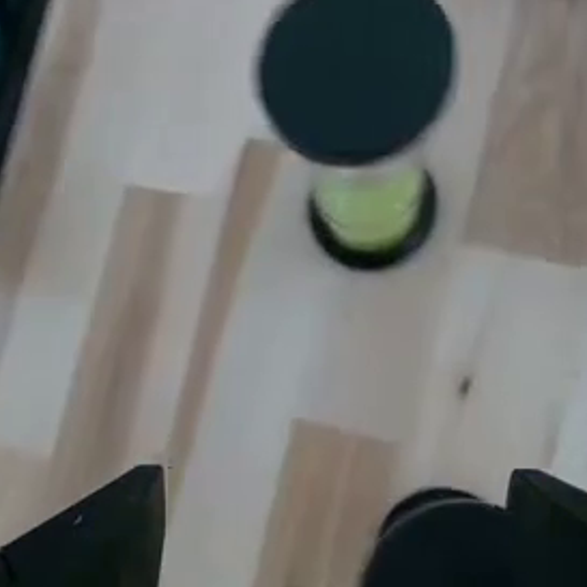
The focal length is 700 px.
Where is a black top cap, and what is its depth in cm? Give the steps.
Pixel: (353, 72)
Edges: (261, 76), (450, 76)
Apparent size = 450 - 261 = 189 px
Physical size ≈ 4.3 cm
Distance = focal length * physical size / apparent size = 700 * 4.3 / 189 = 15.9 cm
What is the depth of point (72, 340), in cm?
27.3
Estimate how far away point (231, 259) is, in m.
0.264
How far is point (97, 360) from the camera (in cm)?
27.0
